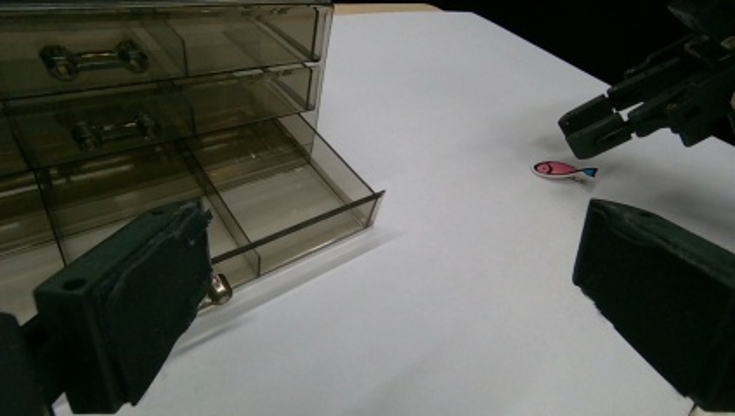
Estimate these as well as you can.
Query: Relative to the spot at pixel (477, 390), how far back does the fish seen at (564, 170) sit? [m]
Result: 0.155 m
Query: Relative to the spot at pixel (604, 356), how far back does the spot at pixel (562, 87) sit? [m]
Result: 0.286 m
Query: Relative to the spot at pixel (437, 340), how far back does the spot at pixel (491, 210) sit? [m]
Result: 0.084 m
